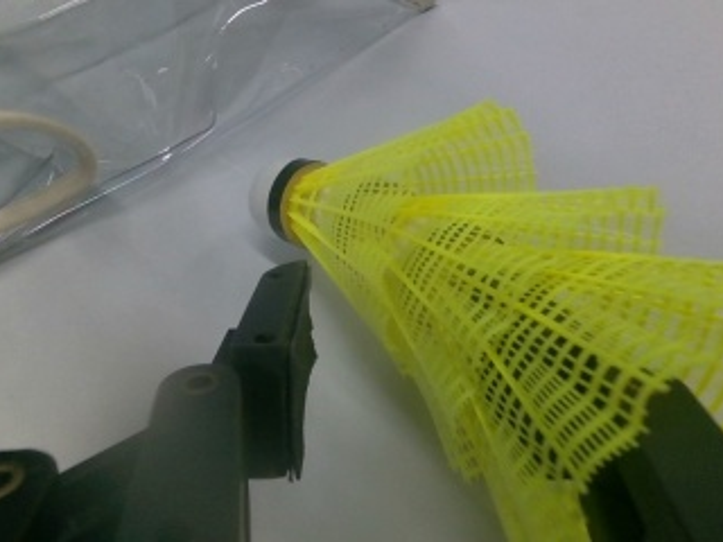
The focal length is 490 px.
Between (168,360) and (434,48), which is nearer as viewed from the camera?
(168,360)

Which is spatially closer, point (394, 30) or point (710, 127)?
point (710, 127)

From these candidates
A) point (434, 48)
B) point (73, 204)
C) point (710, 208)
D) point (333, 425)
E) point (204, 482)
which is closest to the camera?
point (204, 482)

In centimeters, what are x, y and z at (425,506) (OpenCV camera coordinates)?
(1.4, 5.3, 11.1)

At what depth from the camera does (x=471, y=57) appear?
0.702 feet

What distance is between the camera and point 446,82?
0.675 feet

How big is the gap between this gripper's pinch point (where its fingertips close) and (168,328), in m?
0.07

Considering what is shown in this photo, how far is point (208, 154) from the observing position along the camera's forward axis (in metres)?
0.20

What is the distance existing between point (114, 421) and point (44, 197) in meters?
0.10

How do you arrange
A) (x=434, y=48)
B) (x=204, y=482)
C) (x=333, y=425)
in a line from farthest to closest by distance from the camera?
(x=434, y=48) → (x=333, y=425) → (x=204, y=482)

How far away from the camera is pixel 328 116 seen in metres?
0.20

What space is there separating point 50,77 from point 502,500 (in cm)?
29.4

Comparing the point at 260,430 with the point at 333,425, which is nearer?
the point at 260,430

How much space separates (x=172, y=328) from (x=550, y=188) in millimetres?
129

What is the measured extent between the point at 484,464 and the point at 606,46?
19.4cm

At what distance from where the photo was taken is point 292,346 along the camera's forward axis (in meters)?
0.08

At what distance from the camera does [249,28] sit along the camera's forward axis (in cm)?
25.6

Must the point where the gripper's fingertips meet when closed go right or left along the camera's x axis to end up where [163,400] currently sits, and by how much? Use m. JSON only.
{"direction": "left", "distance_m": 0.033}

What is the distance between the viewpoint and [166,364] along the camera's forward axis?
141mm

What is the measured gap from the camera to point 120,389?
13.8cm

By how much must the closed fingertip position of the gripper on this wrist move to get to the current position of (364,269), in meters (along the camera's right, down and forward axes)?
(-0.005, -0.007, -0.012)

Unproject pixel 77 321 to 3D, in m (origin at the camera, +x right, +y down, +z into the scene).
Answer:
(-0.091, 0.016, 0.154)

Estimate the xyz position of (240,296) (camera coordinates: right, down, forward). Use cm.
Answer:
(-3.8, 0.8, 15.2)

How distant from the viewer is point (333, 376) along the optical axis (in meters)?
0.13

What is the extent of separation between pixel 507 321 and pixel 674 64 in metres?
0.17

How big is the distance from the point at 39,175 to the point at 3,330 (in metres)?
0.07

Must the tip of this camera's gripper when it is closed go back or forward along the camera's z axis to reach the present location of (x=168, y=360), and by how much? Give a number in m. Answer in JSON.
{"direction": "forward", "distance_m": 0.029}
